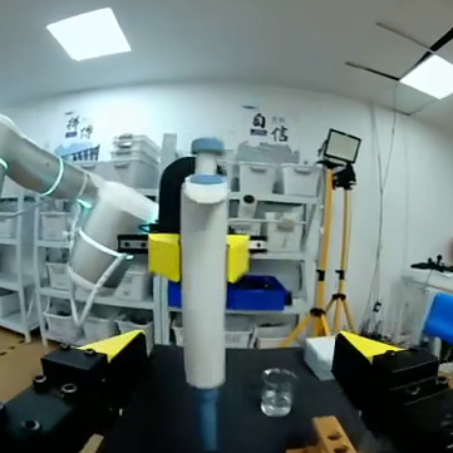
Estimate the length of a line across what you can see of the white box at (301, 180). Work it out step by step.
Actual size: about 26.8 cm
Opposite edges: (282, 180), (318, 180)
Size in pixels = 318 - 282 = 36 px
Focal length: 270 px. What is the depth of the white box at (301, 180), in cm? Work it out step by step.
Depth = focal length * actual size / size in pixels = 270 * 26.8 / 36 = 201.0 cm
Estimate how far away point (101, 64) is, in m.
1.84
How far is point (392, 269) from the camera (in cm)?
252.0
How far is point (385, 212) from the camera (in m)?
2.50
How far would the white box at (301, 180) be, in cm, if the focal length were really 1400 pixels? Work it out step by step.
Depth = focal length * actual size / size in pixels = 1400 * 26.8 / 36 = 1042.2 cm
